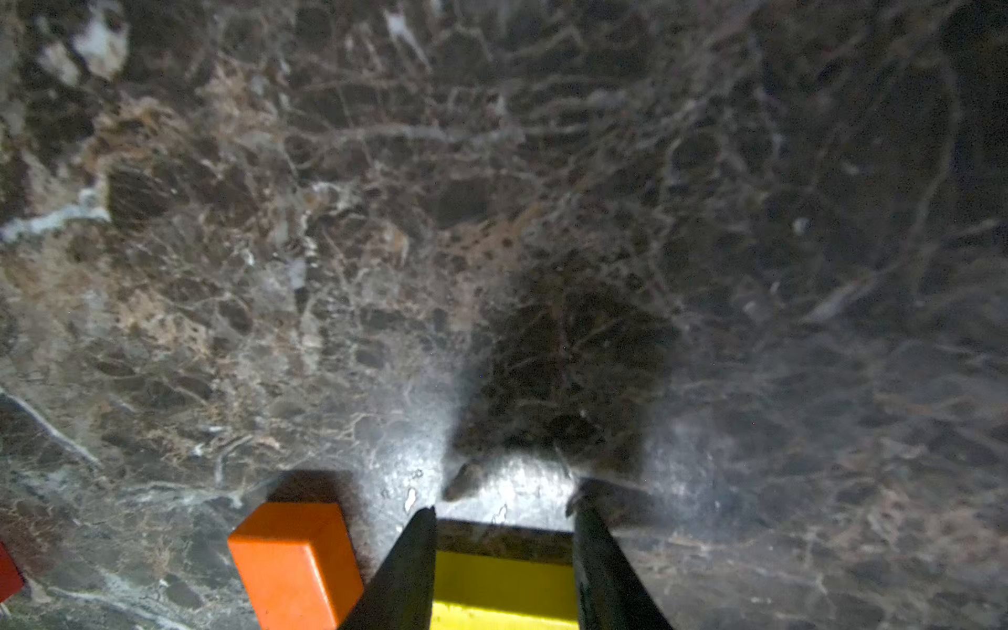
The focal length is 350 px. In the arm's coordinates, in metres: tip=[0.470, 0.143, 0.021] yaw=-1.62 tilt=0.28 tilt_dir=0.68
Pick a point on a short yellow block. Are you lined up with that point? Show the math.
Short yellow block: pixel (504, 590)
Going straight down, the gripper lands at: (504, 511)
Gap right in the image ≈ 0.002 m
Gap up in the image ≈ -0.017 m
Image right, in the arm's axes = (cos(yaw), sin(yaw)) = (cos(-1.62), sin(-1.62)) = (-0.049, -0.999)
Image up, in the arm's axes = (-sin(yaw), cos(yaw)) = (0.999, -0.049)
Move = gap right · image right + gap up · image up = 0.002 · (-0.049, -0.999) + (-0.017) · (0.999, -0.049) = (-0.017, -0.001) m
Target = tip + move = (0.470, 0.143) + (-0.017, -0.001) = (0.453, 0.142) m
Length of the move = √((-0.017)² + (-0.001)²) = 0.017 m
Lined up (within 0.02 m)? 0.017 < 0.02, so yes
